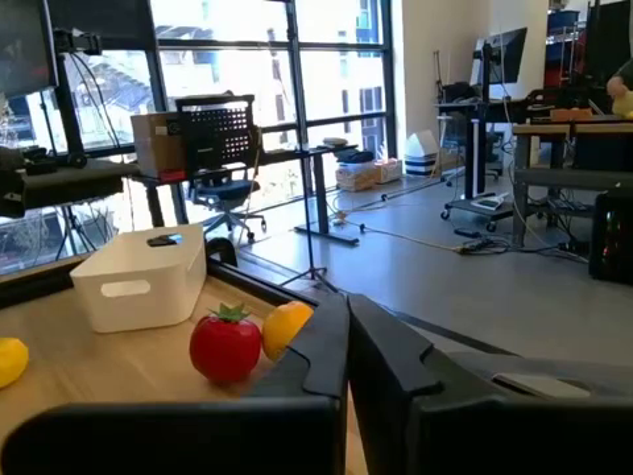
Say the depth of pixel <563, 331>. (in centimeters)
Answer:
204.8 centimeters.
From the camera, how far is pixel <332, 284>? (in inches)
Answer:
110.4 inches.
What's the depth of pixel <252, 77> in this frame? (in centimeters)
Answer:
414.2 centimeters.
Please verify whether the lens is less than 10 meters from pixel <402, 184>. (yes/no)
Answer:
Yes.
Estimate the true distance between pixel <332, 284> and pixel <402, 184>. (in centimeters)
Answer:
278.1 centimeters.
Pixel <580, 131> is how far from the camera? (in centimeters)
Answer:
248.2 centimeters.
